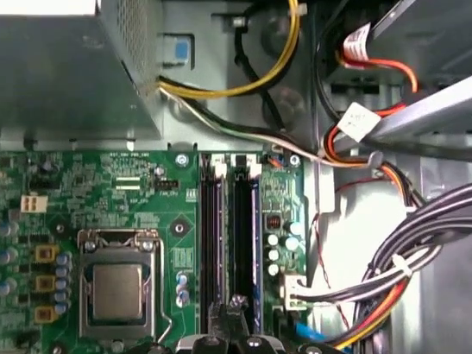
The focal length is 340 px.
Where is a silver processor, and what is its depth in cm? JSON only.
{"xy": [117, 290], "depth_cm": 20.7}
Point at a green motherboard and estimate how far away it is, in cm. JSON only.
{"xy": [129, 188], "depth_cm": 21.8}
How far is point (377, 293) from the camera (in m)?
0.17
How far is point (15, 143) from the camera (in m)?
0.23
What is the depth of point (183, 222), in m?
0.22
